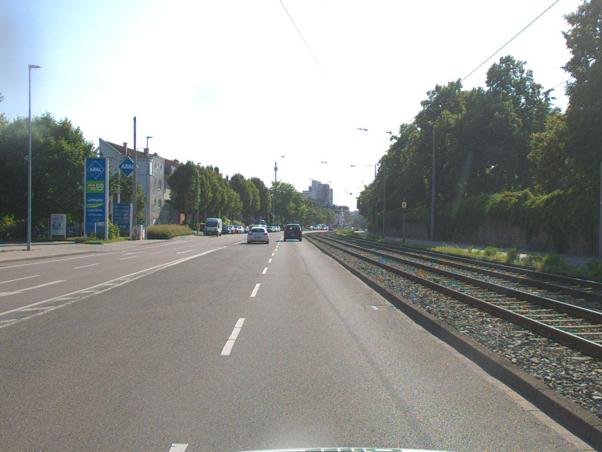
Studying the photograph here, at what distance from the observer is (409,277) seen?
1880 centimetres

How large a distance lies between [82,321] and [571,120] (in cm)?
2697

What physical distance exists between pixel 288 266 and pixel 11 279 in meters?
9.24

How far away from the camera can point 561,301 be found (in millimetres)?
12893

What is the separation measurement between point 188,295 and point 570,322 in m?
7.86

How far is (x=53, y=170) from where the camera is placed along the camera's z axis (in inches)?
2246

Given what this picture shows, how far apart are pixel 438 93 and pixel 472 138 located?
663 inches

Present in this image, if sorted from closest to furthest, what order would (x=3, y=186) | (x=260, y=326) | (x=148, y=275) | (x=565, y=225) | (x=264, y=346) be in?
(x=264, y=346) < (x=260, y=326) < (x=148, y=275) < (x=565, y=225) < (x=3, y=186)

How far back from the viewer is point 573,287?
640 inches

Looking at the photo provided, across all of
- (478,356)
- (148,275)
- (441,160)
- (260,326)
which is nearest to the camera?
(478,356)

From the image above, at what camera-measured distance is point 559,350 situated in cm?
768

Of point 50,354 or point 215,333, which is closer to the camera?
point 50,354

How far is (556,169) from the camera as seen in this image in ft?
104

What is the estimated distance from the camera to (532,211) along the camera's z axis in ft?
114

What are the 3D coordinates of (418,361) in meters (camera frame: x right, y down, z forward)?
(1.37, 1.51, 7.08)

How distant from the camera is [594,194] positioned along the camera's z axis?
28517 mm

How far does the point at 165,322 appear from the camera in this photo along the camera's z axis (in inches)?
382

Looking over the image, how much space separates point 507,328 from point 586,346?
1.42 m

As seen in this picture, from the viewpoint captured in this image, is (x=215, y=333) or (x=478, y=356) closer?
(x=478, y=356)

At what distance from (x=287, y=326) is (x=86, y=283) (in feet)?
29.4

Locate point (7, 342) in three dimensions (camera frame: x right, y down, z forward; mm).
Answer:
(-3769, 1432, 7945)

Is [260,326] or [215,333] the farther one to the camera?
[260,326]

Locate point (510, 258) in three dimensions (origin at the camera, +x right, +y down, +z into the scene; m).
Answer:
(8.80, 1.30, 25.29)
